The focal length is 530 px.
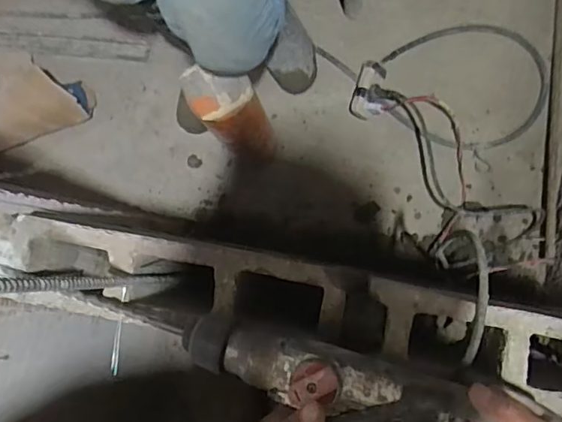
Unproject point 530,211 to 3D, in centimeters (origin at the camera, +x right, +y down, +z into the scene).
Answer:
(53.7, 0.1, 112.9)

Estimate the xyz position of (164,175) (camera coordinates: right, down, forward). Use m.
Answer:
(-0.275, -0.084, 1.253)

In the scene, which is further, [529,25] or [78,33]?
[78,33]

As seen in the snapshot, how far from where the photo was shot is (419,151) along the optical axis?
1.177 metres

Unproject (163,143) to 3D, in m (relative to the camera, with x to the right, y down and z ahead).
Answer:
(-0.281, -0.161, 1.268)

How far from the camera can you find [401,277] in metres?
1.129

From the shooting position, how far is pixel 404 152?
1.188 m

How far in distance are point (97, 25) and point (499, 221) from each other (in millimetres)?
1083

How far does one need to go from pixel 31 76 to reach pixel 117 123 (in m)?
0.216

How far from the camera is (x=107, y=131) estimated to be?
4.272 feet

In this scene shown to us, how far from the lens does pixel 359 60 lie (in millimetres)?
1215

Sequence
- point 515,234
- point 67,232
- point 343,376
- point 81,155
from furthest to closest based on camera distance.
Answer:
1. point 81,155
2. point 515,234
3. point 67,232
4. point 343,376

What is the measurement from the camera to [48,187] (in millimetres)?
1298

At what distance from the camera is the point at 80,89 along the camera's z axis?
1.324 meters

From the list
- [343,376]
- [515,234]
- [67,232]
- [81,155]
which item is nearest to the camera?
[343,376]

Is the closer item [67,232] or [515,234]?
[67,232]

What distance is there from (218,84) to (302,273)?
0.419 metres

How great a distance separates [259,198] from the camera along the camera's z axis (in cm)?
121.5

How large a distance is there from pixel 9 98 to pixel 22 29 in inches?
8.33

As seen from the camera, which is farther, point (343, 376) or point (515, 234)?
point (515, 234)

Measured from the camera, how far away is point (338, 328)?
0.539 m

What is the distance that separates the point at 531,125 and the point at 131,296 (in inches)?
38.02

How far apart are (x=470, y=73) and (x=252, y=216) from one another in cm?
59.4
